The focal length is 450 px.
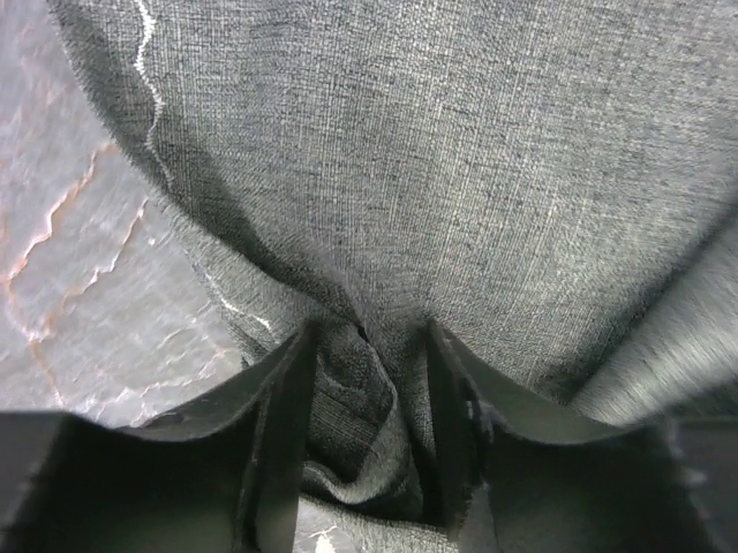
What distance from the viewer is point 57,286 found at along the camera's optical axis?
0.157 meters

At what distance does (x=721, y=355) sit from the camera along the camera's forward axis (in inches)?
5.00

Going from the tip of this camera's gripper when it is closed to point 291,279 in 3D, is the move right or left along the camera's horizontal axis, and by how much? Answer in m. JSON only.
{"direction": "left", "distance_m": 0.025}

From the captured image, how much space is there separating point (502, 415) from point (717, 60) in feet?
0.365

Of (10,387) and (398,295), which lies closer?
(398,295)

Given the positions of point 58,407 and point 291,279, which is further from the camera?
point 58,407

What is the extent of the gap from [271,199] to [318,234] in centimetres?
1.7

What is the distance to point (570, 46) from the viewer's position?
116 mm

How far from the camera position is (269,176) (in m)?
0.133

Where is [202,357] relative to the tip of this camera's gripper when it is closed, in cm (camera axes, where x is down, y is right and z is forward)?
(1.1, -6.2, 1.6)

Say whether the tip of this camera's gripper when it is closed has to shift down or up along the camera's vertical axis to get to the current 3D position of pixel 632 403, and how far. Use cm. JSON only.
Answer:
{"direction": "down", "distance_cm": 2.0}

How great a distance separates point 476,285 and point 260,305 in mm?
68

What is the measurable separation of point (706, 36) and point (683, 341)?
0.268 ft

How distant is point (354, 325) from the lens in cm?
14.8

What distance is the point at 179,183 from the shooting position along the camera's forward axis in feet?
0.439

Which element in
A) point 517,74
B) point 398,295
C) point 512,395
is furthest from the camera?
point 398,295

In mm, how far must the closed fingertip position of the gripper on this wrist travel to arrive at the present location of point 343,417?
32

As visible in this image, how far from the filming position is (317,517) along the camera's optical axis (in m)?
0.090

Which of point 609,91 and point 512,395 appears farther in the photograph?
point 609,91

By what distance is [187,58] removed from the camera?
12.1cm

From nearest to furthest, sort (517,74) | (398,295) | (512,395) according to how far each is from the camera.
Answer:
(512,395)
(517,74)
(398,295)

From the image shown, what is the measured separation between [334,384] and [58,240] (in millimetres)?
105

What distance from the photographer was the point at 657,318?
5.36 inches

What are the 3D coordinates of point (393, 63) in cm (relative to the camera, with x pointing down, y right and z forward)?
(-5.6, 0.5, 11.9)

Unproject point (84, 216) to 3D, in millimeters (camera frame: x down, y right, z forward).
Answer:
(-20, -95, 146)

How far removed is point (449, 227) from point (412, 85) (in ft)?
0.134

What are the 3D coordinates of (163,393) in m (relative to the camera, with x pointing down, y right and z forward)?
(0.044, -0.082, 0.173)
